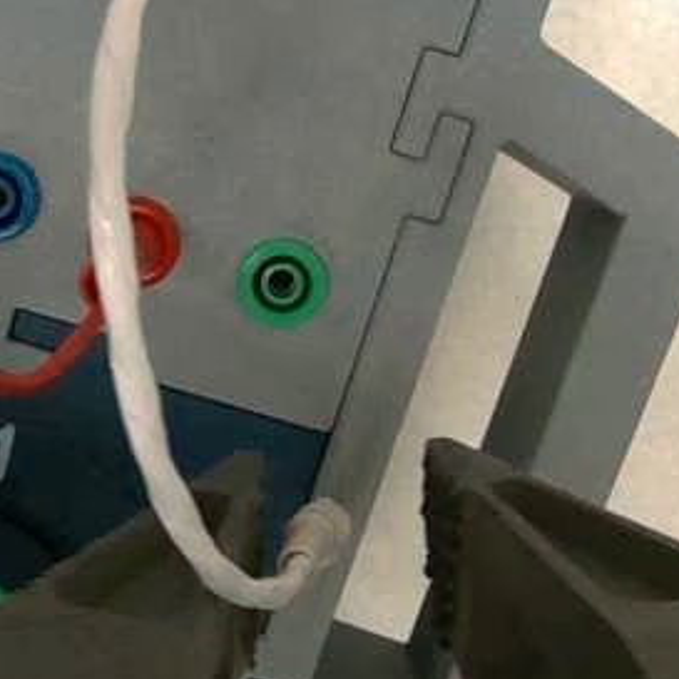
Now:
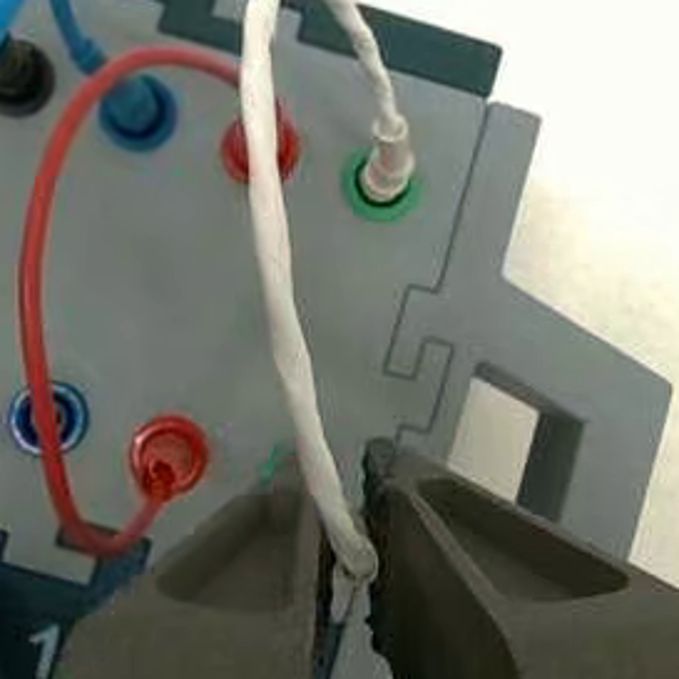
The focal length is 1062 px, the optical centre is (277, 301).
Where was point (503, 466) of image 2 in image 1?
[527, 244]
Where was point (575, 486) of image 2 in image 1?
[608, 287]
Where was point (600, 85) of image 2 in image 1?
out of view
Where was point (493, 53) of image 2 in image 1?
out of view
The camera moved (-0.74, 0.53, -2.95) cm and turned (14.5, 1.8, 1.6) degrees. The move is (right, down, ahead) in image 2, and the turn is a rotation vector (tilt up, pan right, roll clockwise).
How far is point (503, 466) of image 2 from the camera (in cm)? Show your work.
Same point in image 1: (527, 244)
Lens distortion: small
Without the rotation = (527, 244) rotated by (-14.5, -1.8, -1.6) degrees = (498, 508)
Disparity in y = 508 - 466 = 42 px
Pixels from centre = 508 - 301 = 207 px
Depth = (focal length × move down - pixels from centre × move ahead) / disparity = (1062 × 0.53 - 207 × (-2.95)) / 42 = (562.86 - (-610.65)) / 42 = 1173.51 / 42 = 27.9 cm
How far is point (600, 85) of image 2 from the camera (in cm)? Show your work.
Same point in image 1: out of view, so can't triangulate
Estimated depth ≈ 28.7 cm
